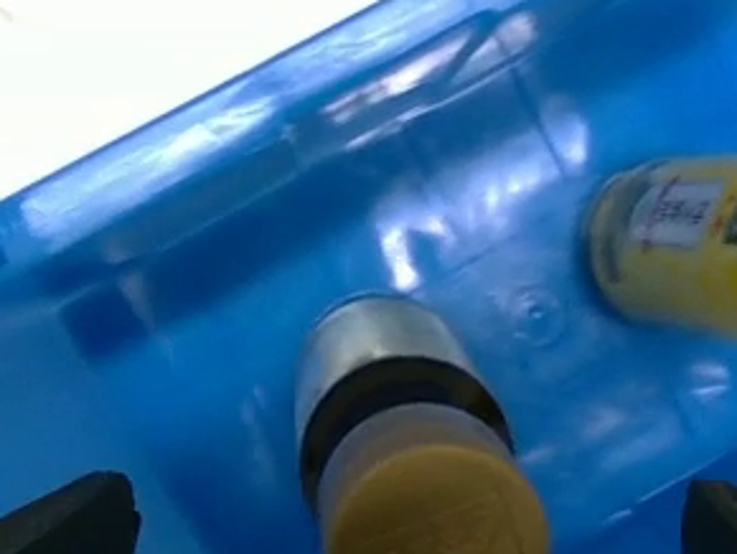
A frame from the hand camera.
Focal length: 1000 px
point (x=377, y=153) depth estimate	26.4 centimetres
depth reading for point (x=130, y=36)	26.5 centimetres
distance camera to point (x=481, y=100)	26.5 centimetres
Euclidean point (x=580, y=390)–point (x=377, y=153)	8.4 centimetres
measured distance point (x=219, y=74) to point (x=585, y=402)	13.0 centimetres
